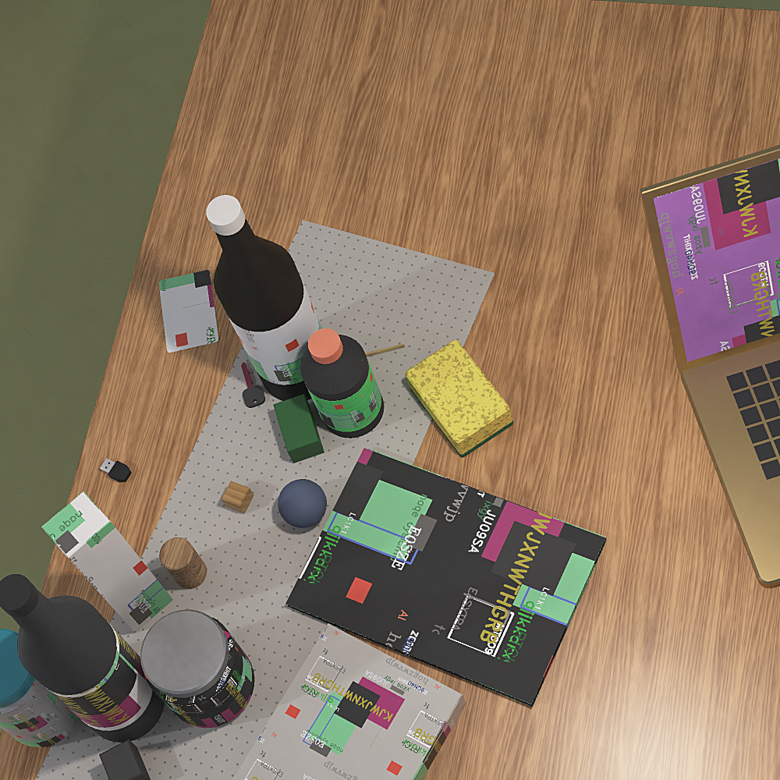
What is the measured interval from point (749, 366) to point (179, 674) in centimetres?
60.3

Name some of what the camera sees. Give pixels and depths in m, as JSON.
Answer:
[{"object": "box", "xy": [108, 561], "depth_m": 1.633}, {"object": "block", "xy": [298, 428], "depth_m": 1.791}]

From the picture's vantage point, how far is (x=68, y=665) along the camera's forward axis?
153.8 cm

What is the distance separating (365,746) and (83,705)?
248 millimetres

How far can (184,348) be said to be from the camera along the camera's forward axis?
6.185ft

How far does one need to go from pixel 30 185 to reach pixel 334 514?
1365mm

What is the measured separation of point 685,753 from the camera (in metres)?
1.623

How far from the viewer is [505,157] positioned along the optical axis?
6.304 feet

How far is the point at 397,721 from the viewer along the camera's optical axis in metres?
1.650

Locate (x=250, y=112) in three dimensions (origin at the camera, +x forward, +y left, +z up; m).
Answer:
(2.000, 0.149, 0.297)

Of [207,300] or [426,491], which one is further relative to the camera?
[207,300]

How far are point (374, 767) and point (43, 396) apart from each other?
50.71 inches

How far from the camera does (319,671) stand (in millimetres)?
1682

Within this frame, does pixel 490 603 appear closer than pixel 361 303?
Yes

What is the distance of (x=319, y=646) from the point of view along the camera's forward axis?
1.693 meters

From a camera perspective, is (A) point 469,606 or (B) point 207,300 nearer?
(A) point 469,606

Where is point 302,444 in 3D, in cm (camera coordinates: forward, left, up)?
(178.2, 8.4, -5.2)

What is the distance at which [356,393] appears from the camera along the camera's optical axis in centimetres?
173.7
